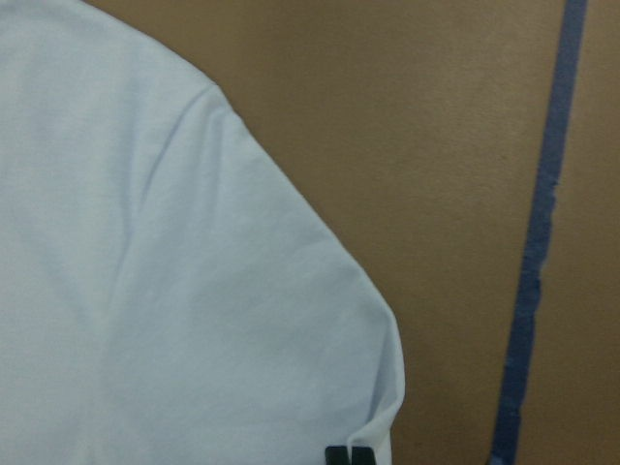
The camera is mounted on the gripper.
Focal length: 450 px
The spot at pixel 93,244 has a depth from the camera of 21.7 cm.
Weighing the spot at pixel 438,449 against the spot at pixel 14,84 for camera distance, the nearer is the spot at pixel 438,449.
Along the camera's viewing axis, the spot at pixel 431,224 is 20.4 cm out.
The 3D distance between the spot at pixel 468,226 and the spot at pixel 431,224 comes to 1.6 cm.
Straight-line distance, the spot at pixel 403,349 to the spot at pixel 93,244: 15.4 cm.
